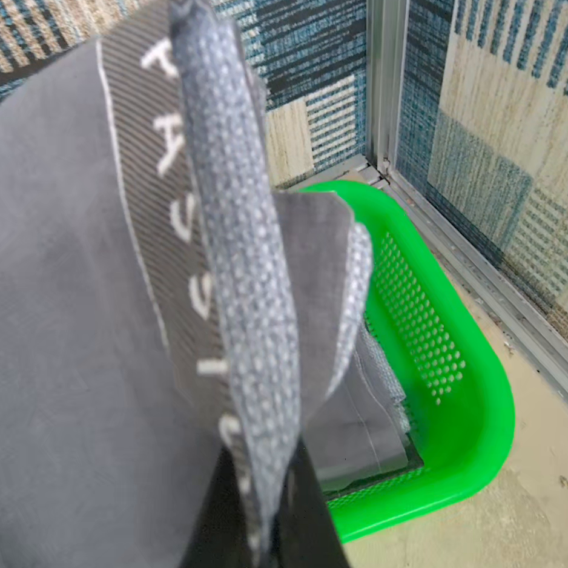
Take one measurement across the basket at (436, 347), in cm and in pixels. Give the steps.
Physical span ≈ 22.0 cm
Opposite edges: (403, 210), (426, 513)
Span in the image = √((426 - 403)² + (513 - 210)²) = 304 px
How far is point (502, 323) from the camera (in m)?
0.422
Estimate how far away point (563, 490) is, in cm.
32.1
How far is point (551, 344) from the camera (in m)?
0.427
